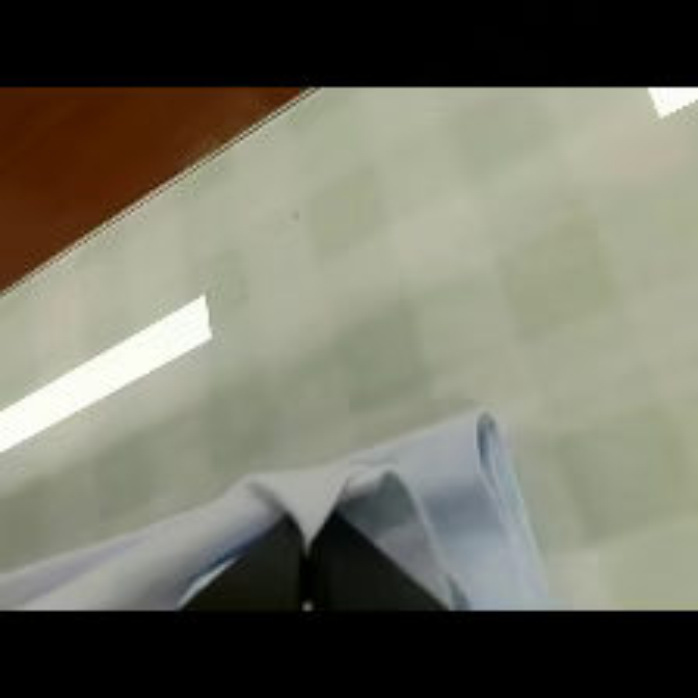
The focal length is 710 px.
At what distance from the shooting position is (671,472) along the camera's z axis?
0.772ft

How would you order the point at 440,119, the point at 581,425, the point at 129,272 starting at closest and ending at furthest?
1. the point at 581,425
2. the point at 440,119
3. the point at 129,272

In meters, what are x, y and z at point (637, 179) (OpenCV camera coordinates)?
(0.127, -0.080, 0.272)

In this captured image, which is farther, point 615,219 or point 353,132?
point 353,132

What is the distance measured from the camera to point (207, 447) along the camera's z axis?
13.70 inches

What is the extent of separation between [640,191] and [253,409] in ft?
0.610

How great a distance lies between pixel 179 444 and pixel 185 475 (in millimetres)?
17

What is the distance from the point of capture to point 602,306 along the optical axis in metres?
0.262

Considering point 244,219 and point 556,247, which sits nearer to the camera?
point 556,247

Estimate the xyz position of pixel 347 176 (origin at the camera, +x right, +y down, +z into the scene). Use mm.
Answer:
(22, -105, 351)

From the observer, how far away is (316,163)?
0.365m

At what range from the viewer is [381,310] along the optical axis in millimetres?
317

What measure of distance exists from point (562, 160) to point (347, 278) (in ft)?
0.338

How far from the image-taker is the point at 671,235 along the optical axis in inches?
10.06

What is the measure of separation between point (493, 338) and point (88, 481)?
22.6 cm

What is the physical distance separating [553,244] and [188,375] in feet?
0.614

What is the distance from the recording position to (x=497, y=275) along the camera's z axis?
0.955 ft

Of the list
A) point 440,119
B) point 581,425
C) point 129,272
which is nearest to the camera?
point 581,425

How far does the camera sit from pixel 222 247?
0.385m

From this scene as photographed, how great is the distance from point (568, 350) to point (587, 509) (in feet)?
0.193

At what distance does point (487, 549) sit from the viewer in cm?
25.4

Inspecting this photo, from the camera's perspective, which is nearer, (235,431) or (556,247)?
(556,247)

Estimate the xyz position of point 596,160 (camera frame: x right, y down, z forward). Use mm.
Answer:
(116, -90, 283)
